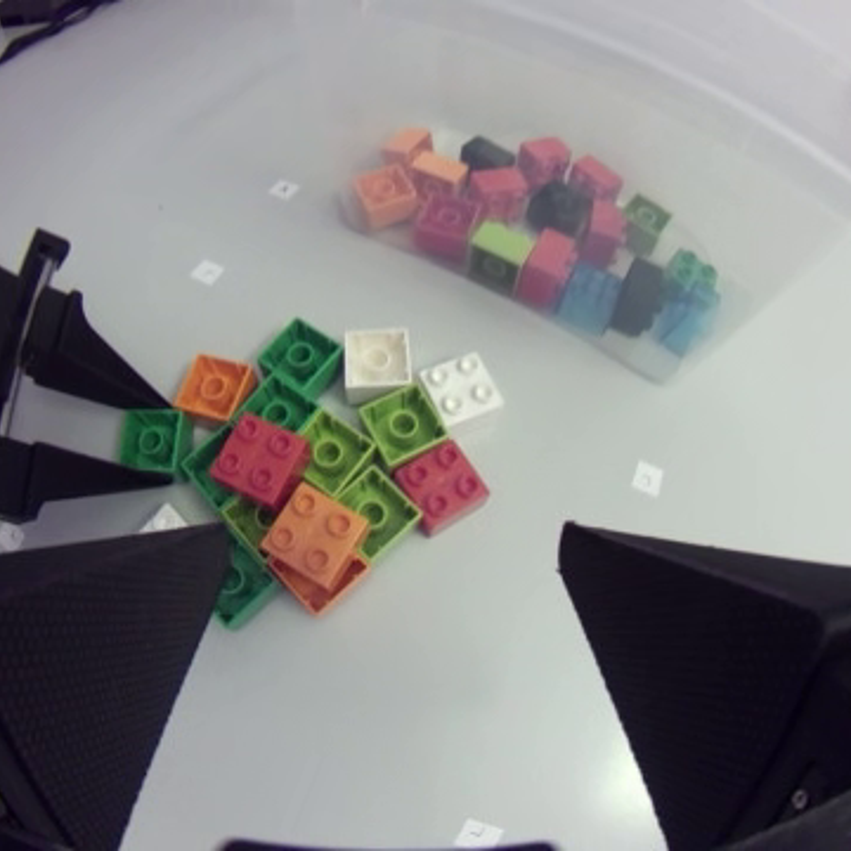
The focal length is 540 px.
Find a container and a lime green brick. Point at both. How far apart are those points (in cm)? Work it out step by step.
Container: pixel (689, 91), depth ≈ 13.0 cm
Lime green brick: pixel (372, 497), depth ≈ 24.0 cm
Offset in the image plane ≈ 17.4 cm
Depth offset = 24.0 - 13.0 = 11.0 cm
Total distance = √(offset in the image plane² + depth offset²) = √(17.4² + 11.0²) = 20.6 cm
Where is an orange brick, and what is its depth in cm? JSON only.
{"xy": [221, 379], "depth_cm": 25.5}
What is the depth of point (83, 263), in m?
0.320
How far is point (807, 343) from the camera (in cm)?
30.1
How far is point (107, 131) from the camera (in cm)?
39.5
